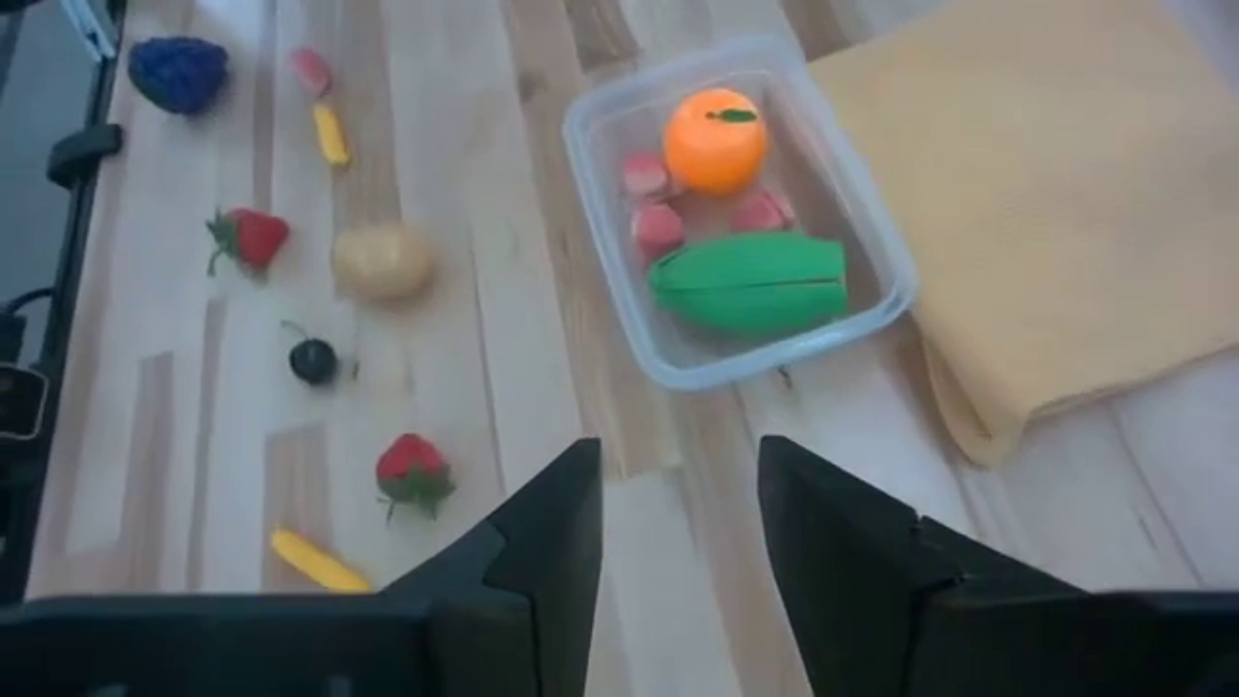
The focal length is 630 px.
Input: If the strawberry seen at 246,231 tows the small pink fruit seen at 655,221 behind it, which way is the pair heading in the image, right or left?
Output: left
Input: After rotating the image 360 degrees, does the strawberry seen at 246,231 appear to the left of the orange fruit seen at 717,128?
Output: yes
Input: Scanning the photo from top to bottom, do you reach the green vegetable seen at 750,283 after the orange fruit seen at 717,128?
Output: yes
